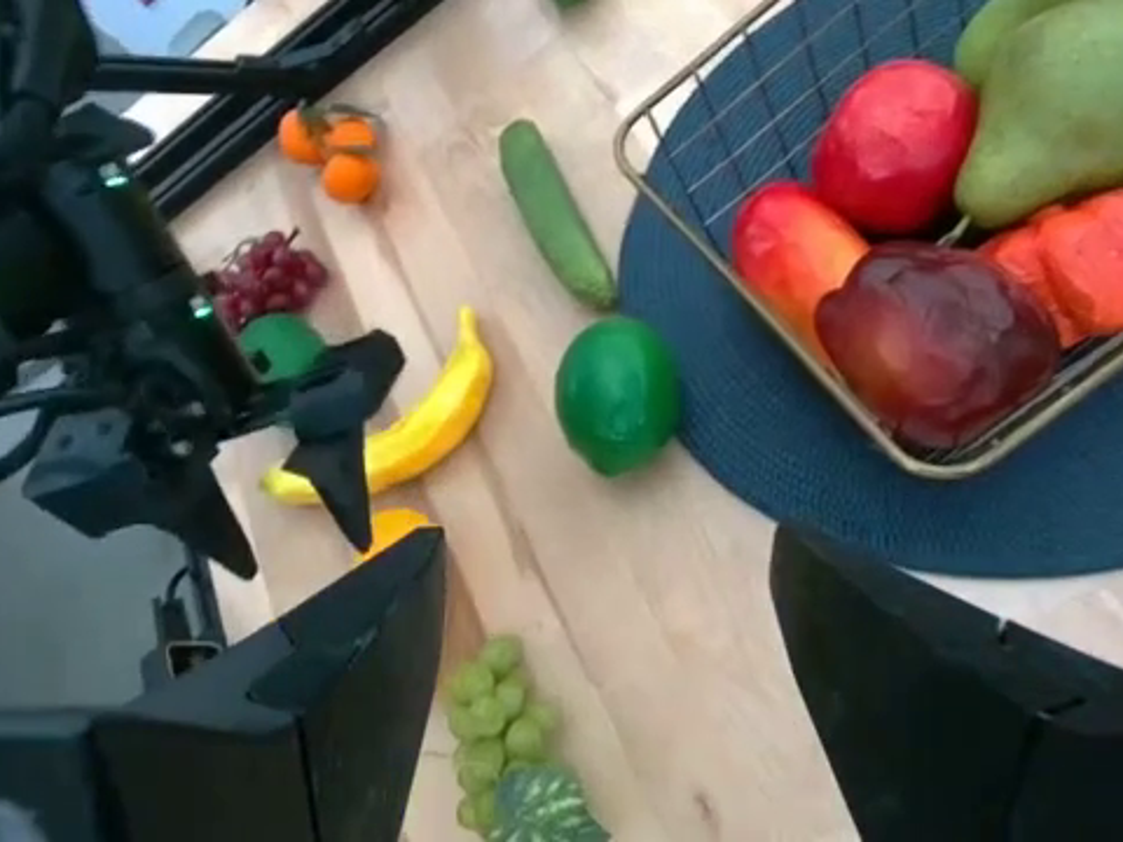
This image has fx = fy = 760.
Do you know how wide the green fruit at 616,373 is? 6.7 centimetres
The pear at 976,38 or the cucumber at 555,221: which one is farther away from the camera? The cucumber
